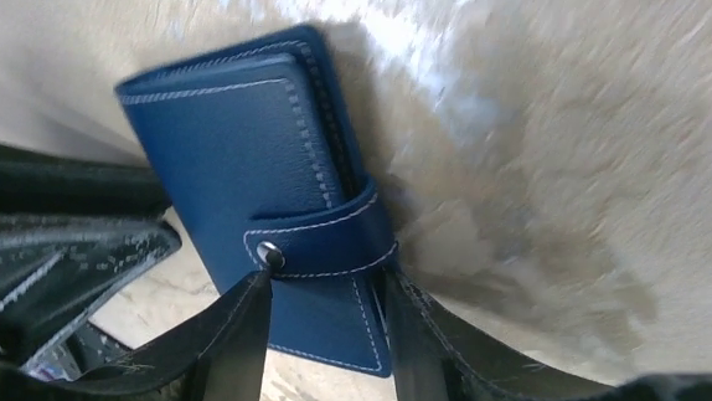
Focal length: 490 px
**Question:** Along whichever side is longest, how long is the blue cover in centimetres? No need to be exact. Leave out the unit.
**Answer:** 11

